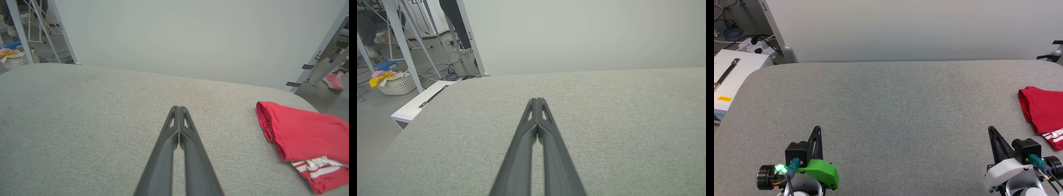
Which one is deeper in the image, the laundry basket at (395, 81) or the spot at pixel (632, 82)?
the laundry basket at (395, 81)

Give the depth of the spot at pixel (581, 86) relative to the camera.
37.6cm

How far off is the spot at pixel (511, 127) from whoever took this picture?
28.7cm

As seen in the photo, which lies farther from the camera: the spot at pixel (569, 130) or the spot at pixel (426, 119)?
the spot at pixel (426, 119)

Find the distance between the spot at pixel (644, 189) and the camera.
18.6cm

